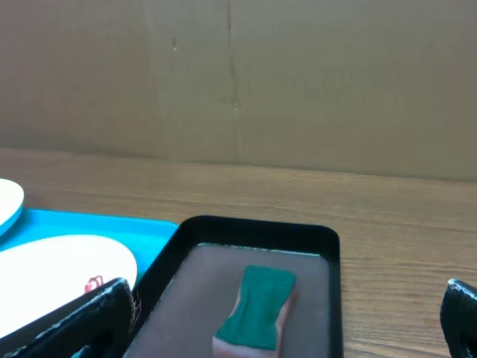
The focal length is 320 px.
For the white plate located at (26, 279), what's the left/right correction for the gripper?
left 27.6 cm
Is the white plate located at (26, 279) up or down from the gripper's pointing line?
down
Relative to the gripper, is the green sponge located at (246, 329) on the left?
yep
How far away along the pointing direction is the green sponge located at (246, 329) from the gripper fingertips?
approx. 11.6 cm
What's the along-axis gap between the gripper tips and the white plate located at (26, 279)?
approx. 18.9 cm
